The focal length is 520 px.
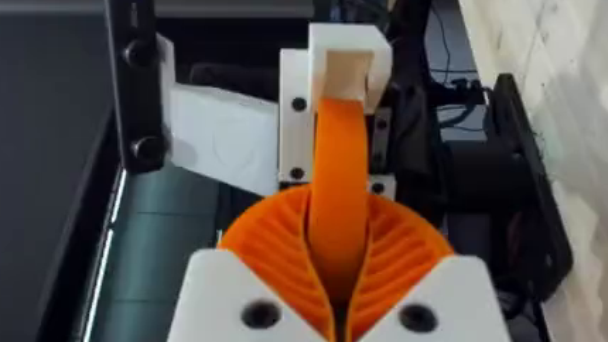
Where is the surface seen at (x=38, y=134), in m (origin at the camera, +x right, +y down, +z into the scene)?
(-1.552, -0.212, 3.094)

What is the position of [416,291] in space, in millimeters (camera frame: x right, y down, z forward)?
(25, 27, 116)

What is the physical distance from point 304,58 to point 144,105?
0.13 metres

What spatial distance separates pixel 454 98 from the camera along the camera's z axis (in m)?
1.02

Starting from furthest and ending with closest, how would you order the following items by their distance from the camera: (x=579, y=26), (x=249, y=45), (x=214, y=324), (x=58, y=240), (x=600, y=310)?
(x=249, y=45)
(x=58, y=240)
(x=579, y=26)
(x=600, y=310)
(x=214, y=324)

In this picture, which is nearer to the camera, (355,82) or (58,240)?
(355,82)

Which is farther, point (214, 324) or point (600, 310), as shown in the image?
point (600, 310)

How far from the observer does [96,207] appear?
9.867 ft

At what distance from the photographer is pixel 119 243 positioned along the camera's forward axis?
3046 mm

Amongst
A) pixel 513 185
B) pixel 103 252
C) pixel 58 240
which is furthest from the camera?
pixel 103 252

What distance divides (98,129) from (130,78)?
3.02 m

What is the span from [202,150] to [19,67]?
3575mm

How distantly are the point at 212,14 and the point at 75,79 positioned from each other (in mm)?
1043

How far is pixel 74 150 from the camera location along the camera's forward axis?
3045 millimetres

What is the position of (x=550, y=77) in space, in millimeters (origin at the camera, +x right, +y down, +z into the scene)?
(188, -72, 386)

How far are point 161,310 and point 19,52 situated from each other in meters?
1.98

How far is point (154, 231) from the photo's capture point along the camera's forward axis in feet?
10.16

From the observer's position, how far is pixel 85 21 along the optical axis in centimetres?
362.4

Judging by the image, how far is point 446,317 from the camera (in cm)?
11.0

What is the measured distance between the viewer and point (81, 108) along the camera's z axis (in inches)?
126.80

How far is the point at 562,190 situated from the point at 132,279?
2.87 m

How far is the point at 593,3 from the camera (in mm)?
324
